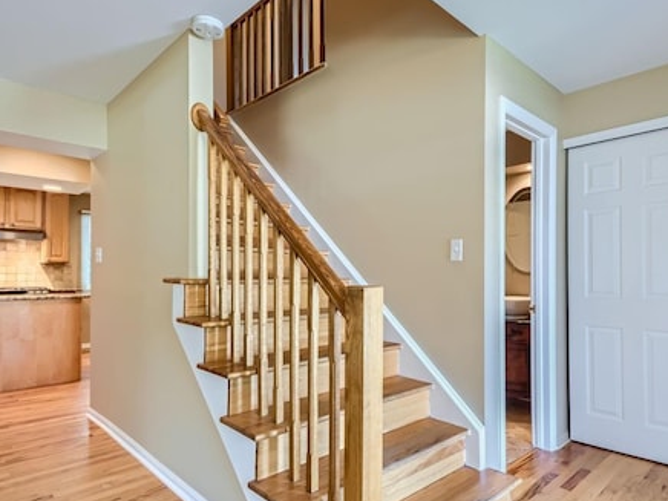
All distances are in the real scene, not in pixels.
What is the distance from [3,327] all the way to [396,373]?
4.01 metres

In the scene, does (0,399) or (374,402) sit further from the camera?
(0,399)

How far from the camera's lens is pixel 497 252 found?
2.19 meters

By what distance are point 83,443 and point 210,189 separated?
6.54ft

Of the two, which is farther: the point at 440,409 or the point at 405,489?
the point at 440,409

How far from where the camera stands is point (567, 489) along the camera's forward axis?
2109mm

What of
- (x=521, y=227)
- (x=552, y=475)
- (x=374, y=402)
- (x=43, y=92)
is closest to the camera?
(x=374, y=402)

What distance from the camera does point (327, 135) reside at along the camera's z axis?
3054 mm

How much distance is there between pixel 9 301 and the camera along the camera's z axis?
450 cm

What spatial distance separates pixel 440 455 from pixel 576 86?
7.68 ft

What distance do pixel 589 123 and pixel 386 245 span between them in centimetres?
150

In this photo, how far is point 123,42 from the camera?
97.4 inches

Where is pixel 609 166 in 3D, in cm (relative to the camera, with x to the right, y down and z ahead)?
(168, -51, 264)

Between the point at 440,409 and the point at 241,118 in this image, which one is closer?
the point at 440,409

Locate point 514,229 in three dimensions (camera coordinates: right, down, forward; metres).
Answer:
(1.64, -0.19, 3.94)

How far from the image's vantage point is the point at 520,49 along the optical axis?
2.34 metres

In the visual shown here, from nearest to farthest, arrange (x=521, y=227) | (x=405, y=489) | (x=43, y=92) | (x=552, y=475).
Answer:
(x=405, y=489), (x=552, y=475), (x=43, y=92), (x=521, y=227)

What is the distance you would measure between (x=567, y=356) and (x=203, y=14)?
9.30ft

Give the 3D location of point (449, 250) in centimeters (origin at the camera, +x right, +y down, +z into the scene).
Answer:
(61, 0, 229)

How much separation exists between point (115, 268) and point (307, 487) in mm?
2136

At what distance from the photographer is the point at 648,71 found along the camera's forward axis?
249cm

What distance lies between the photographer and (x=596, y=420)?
2.62 meters

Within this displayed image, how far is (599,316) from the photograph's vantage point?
2642 mm
